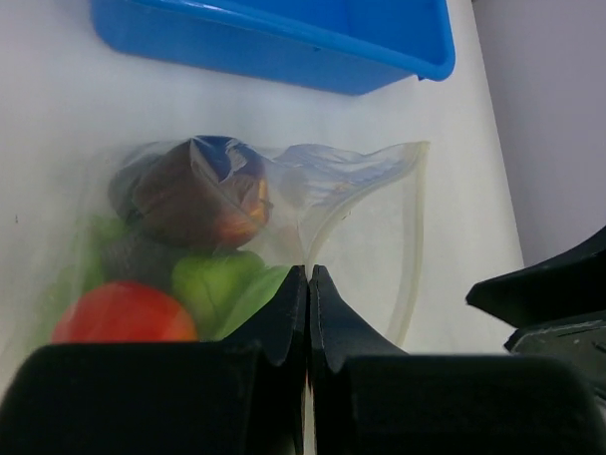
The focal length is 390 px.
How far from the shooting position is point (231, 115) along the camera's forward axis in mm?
411

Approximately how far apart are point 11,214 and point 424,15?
18.59 inches

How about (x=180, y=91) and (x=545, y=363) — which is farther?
(x=180, y=91)

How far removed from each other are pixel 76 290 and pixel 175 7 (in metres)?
0.223

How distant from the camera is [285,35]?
1.027 ft

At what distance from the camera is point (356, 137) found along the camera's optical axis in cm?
51.2

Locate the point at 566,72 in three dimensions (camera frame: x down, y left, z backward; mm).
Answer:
(-272, -463, -671)

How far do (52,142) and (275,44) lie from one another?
0.666 feet

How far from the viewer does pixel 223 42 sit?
338mm

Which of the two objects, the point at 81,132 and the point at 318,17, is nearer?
the point at 81,132

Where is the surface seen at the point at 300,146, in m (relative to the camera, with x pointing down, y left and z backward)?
(-0.095, 0.003, -0.456)

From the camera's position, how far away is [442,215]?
0.592 meters

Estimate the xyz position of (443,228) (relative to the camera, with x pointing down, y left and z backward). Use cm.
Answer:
(0.2, -21.3, -58.8)

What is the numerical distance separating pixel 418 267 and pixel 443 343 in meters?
0.114

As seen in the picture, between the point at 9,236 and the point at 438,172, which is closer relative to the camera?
the point at 9,236

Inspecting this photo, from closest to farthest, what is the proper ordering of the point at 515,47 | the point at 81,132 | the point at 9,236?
the point at 9,236
the point at 81,132
the point at 515,47

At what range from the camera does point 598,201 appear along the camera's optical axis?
2.114 feet

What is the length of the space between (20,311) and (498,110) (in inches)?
32.51

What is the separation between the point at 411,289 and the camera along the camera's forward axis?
0.525 m

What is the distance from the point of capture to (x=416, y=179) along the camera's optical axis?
1.875 ft

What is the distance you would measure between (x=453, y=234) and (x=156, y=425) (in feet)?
2.030

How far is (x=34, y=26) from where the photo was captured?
31.9 centimetres

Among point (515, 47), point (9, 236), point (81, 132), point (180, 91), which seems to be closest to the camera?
point (9, 236)
